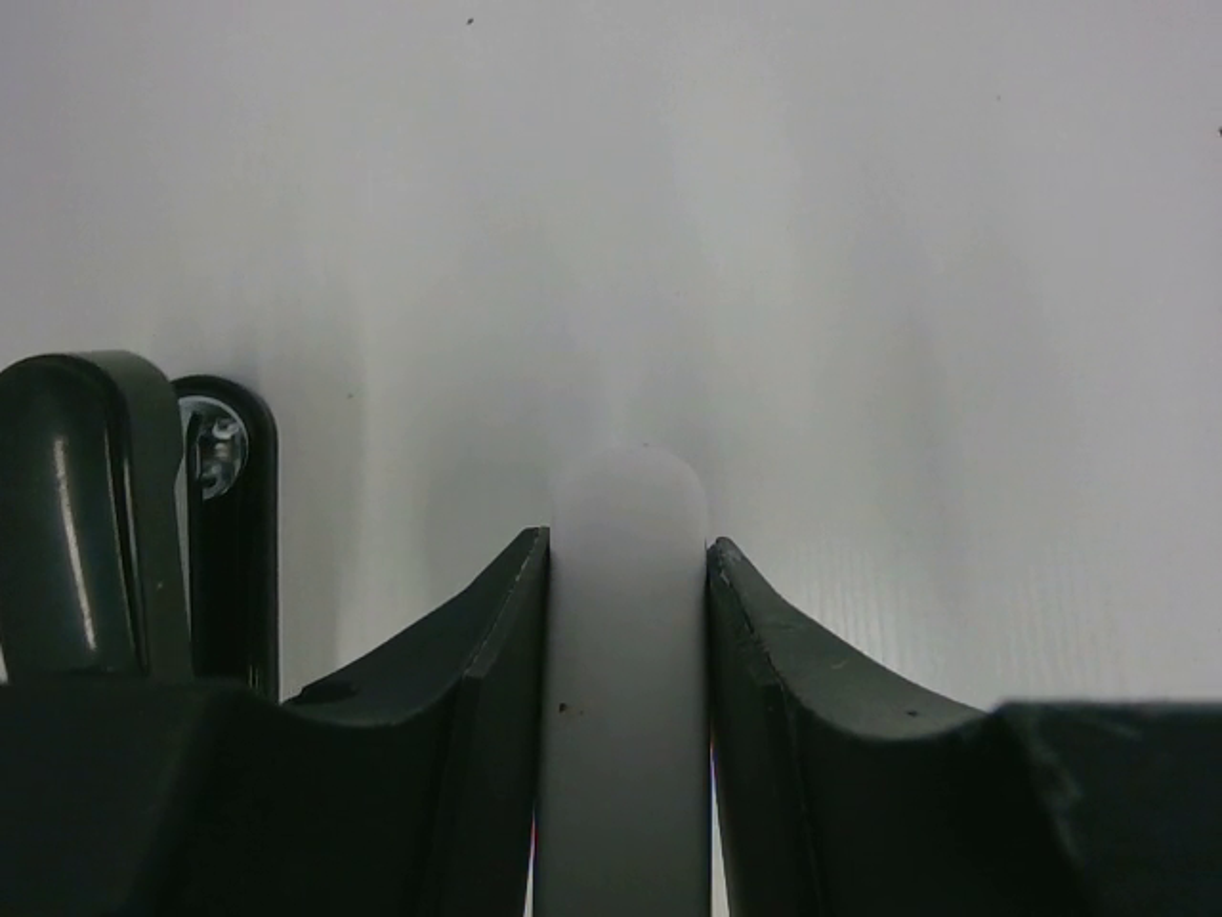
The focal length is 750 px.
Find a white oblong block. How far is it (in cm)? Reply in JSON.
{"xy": [621, 851], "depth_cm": 11.1}
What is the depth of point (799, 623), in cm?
9.7
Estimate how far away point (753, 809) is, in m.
0.09
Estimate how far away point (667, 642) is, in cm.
12.1
